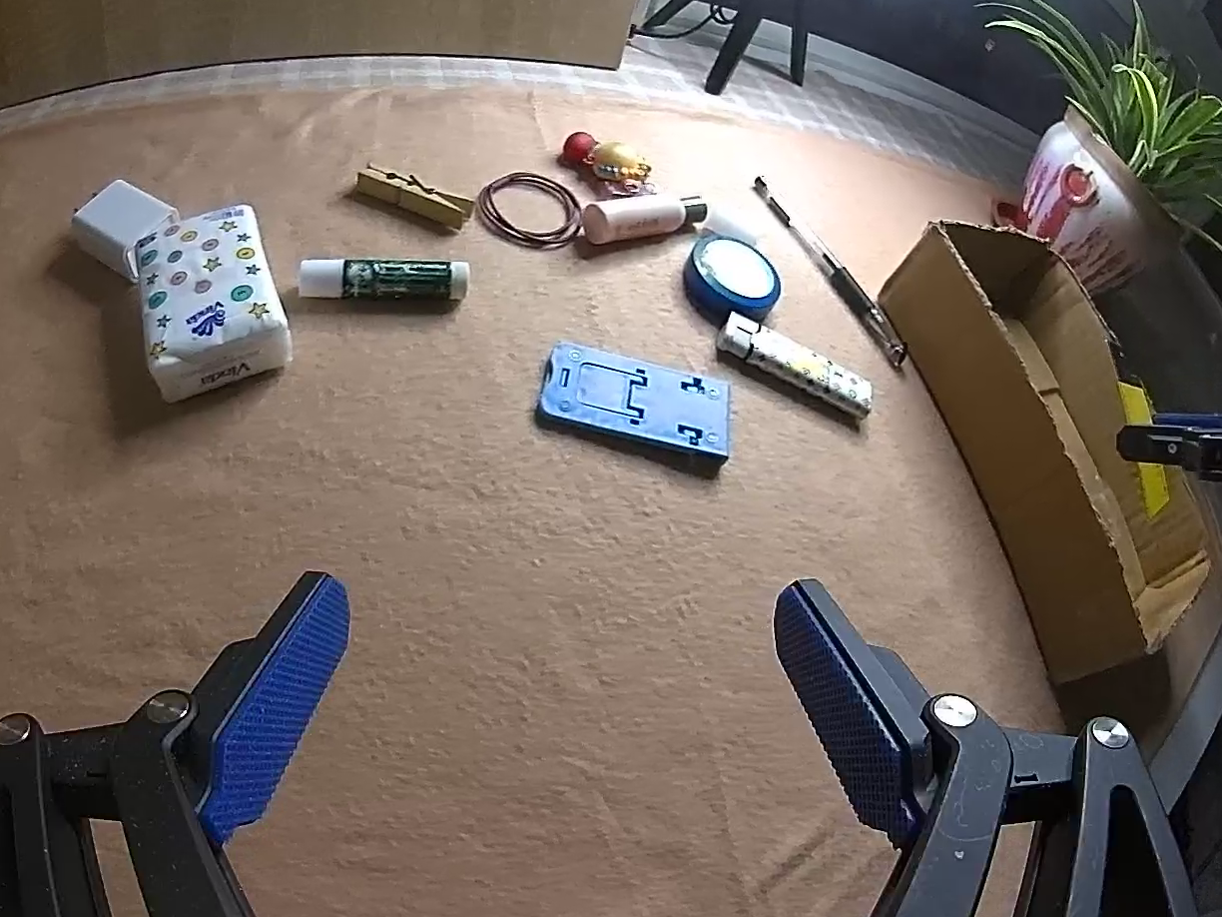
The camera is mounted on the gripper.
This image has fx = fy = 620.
> If you're looking at the tissue pack in the image and want to look at the patterned tube next, which way do you shift your gaze, left or right?
Right
> Would turning the camera to the left make the box near [1007, 428] drift toward the edge of the frame?
Yes
> In a horizontally flipped copy of this image, which side of the tissue pack would the blue disc be on, right or left?
Left
